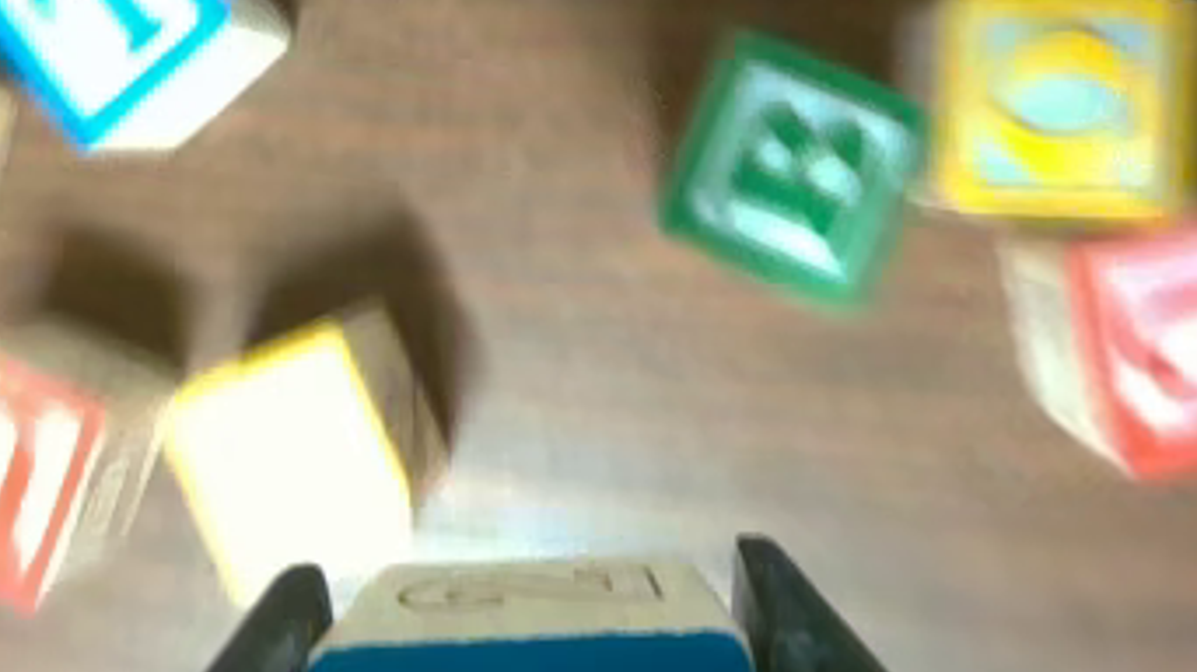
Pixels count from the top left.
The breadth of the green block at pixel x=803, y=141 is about 1.2 inches.
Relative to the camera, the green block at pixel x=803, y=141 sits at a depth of 6.1 inches.
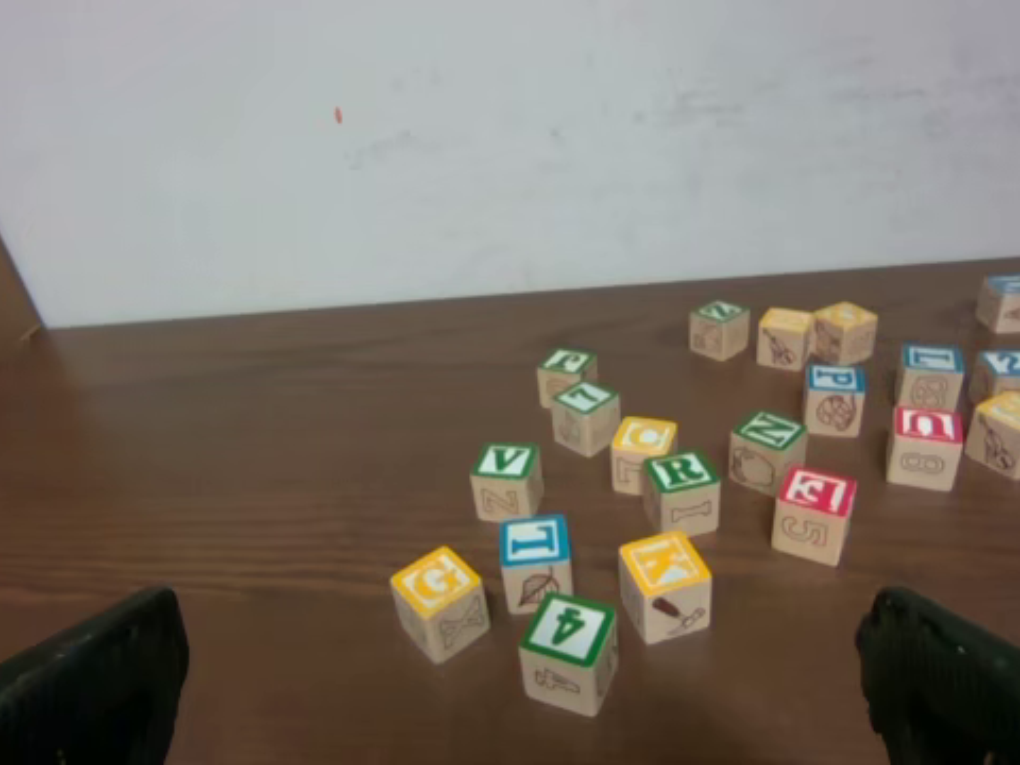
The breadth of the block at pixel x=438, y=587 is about 1.5 inches.
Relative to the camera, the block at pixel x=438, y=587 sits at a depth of 11.5 inches.
